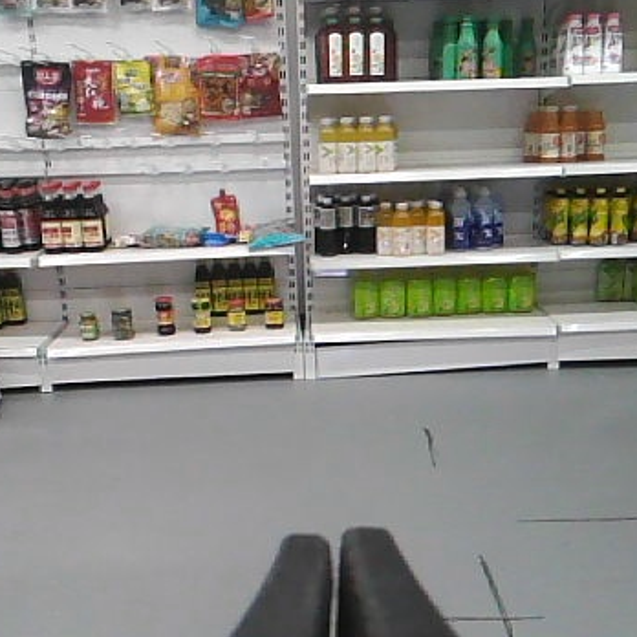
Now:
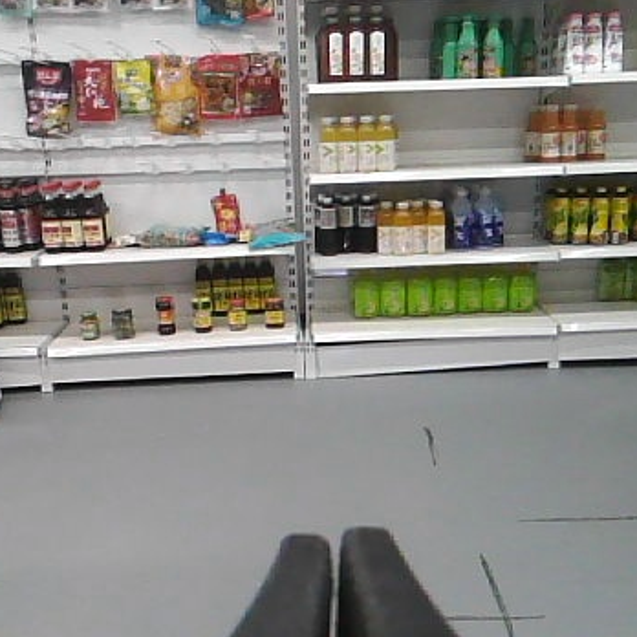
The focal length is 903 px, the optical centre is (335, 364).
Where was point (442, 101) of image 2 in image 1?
[441, 102]
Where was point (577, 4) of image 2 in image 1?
[576, 5]
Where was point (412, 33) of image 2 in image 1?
[411, 34]
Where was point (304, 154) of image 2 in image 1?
[304, 155]
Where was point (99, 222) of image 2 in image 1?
[99, 223]
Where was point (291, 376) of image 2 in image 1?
[291, 376]
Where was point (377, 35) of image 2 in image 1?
[377, 36]
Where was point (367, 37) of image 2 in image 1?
[366, 38]
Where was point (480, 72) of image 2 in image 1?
[479, 72]
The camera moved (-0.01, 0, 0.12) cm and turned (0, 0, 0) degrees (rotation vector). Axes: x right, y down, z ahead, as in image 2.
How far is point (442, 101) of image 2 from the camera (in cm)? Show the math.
In image 1: (441, 102)
Lens distortion: small
Corrected for the turn = (441, 102) rotated by (0, 0, 0) degrees = (441, 102)
Parallax in x = 441 - 442 = -1 px, too small to triangulate
Depth by eye ~ 335.3 cm
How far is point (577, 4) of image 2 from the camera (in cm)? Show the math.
In image 1: (576, 5)
Lens distortion: small
Corrected for the turn = (576, 5) rotated by (0, 0, 0) degrees = (576, 5)
Parallax in x = 576 - 577 = -1 px, too small to triangulate
Depth by eye ~ 325.8 cm
